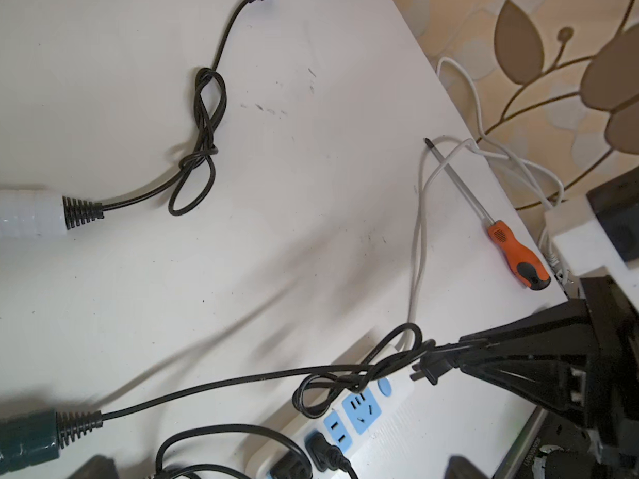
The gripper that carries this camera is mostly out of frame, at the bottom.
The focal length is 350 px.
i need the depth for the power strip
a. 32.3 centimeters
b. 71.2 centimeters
a.
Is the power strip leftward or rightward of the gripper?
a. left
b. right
b.
